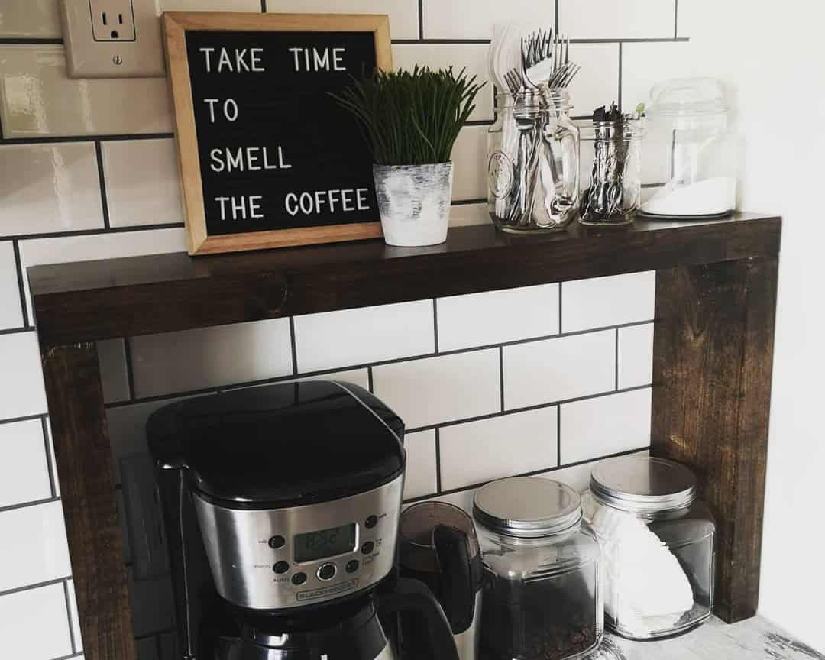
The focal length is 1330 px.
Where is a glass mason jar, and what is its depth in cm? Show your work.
Pixel: (651, 545)
Edges: (633, 456), (670, 635)
Apparent size = √((670 - 633)² + (635 - 456)²) = 183 px
Physical size ≈ 19.0 cm
Depth = focal length · physical size / apparent size = 1330 · 19.0 / 183 = 138.1 cm
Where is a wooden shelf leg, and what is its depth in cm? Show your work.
Pixel: (718, 405)
Edges: (708, 266), (735, 620)
Apparent size = √((735 - 708)² + (620 - 266)²) = 355 px
Physical size ≈ 37.9 cm
Depth = focal length · physical size / apparent size = 1330 · 37.9 / 355 = 142.0 cm
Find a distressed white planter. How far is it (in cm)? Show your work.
Pixel: (414, 202)
Edges: (412, 165), (416, 245)
Apparent size = √((416 - 412)² + (245 - 165)²) = 80 px
Physical size ≈ 7.3 cm
Depth = focal length · physical size / apparent size = 1330 · 7.3 / 80 = 121.4 cm
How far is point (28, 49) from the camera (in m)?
1.146
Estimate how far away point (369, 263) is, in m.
1.150
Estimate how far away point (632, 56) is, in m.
1.393
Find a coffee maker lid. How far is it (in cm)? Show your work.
Pixel: (279, 442)
Edges: (148, 444), (401, 444)
Apparent size = 401 - 148 = 253 px
Physical size ≈ 21.1 cm
Depth = focal length · physical size / apparent size = 1330 · 21.1 / 253 = 110.9 cm
